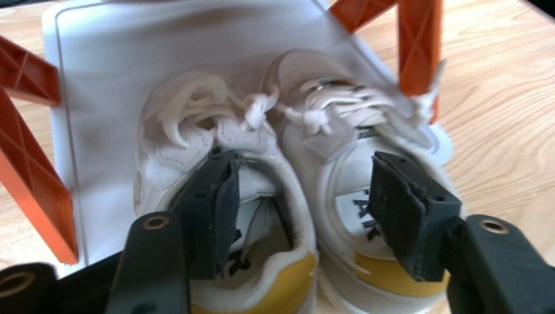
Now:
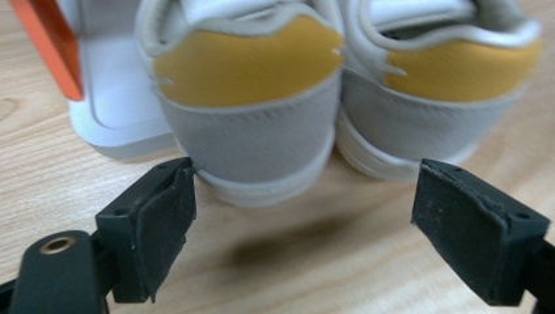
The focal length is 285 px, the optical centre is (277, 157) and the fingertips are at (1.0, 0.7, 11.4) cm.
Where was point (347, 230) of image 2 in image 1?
out of view
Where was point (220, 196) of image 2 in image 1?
out of view
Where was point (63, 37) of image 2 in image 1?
[57, 196]
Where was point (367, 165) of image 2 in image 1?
[345, 311]
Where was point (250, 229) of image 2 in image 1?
out of view
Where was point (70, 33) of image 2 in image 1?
[64, 191]
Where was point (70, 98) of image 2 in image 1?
[64, 263]
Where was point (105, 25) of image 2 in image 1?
[97, 174]
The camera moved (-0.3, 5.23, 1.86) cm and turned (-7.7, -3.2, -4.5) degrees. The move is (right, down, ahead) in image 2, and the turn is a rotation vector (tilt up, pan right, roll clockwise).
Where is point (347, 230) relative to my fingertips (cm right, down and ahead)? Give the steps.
In image 1: out of view, so can't triangulate
Depth by eye ≈ 12.7 cm
Right of the camera = (x − centre x) × depth / focal length = (347 − 277) × 12.7 / 285 = 3.1 cm
Down from the camera = (y − centre y) × depth / focal length = (230 − 157) × 12.7 / 285 = 3.3 cm
Offset = (right, down, depth) − fingertips = (3.1, 3.3, 12.7) − (1.0, 0.7, 11.4) = (2.1, 2.6, 1.3) cm
If I closed now, would that point be between the fingertips? no
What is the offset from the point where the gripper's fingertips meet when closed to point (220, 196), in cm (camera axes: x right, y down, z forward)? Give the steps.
In image 1: out of view, so can't triangulate
Depth by eye ≈ 11.8 cm
Right of the camera = (x − centre x) × depth / focal length = (220 − 277) × 11.8 / 285 = -2.4 cm
Down from the camera = (y − centre y) × depth / focal length = (196 − 157) × 11.8 / 285 = 1.6 cm
Offset = (right, down, depth) − fingertips = (-2.4, 1.6, 11.8) − (1.0, 0.7, 11.4) = (-3.4, 0.9, 0.4) cm
If I closed now, would that point be between the fingertips? maybe
